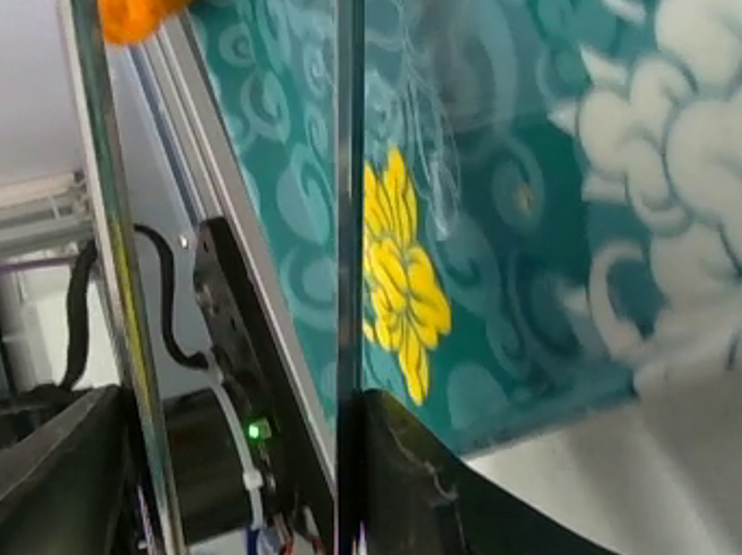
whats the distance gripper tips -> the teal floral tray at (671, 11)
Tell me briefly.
Something like 3.5in.
